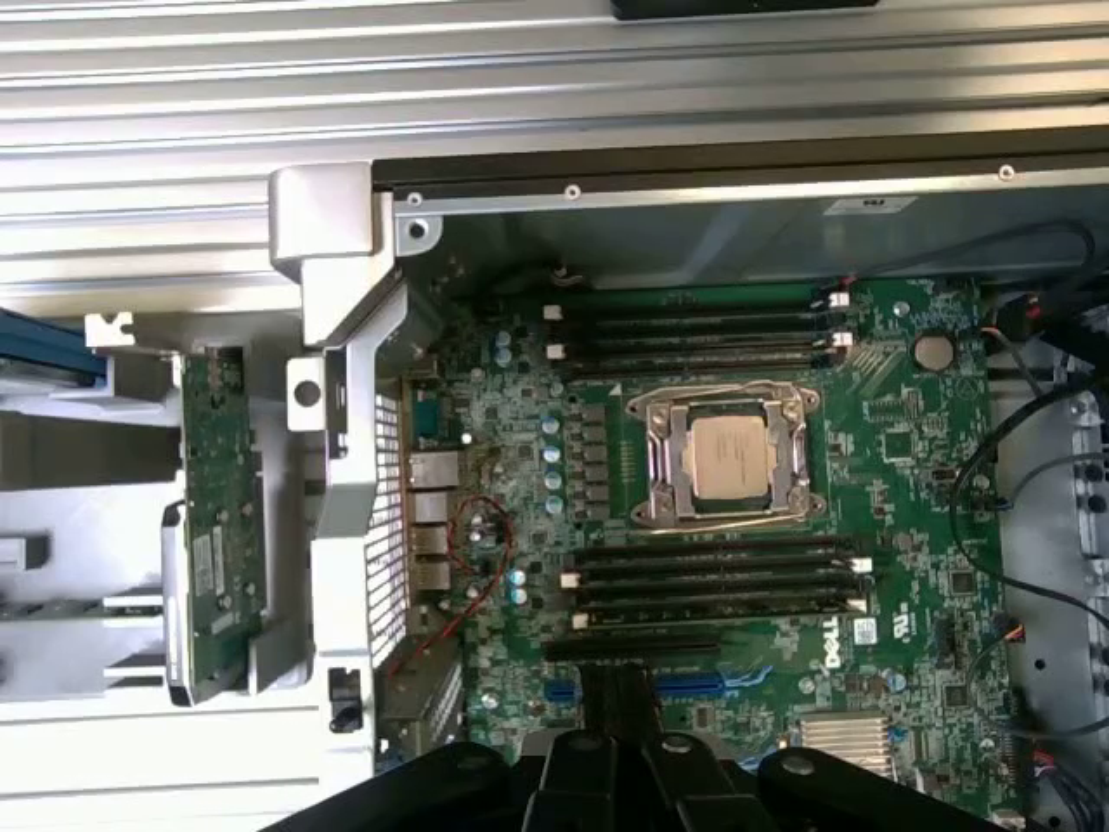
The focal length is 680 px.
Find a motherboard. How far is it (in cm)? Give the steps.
Location: (695, 486)
Opposite edges: (700, 287), (715, 734)
Span in pixels = sqrt((715 - 700)**2 + (734 - 287)**2) = 447 px
True span ~ 23.5 cm
Distance = focal length * true span / span in pixels = 680 * 23.5 / 447 = 35.7 cm
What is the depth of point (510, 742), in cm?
35.5
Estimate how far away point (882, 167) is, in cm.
21.5
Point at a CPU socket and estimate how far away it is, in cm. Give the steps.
Location: (725, 442)
Opposite edges: (646, 461), (806, 451)
Span in pixels = sqrt((806 - 646)**2 + (461 - 451)**2) = 160 px
True span ~ 8.3 cm
Distance = focal length * true span / span in pixels = 680 * 8.3 / 160 = 35.3 cm
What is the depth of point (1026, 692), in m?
0.37
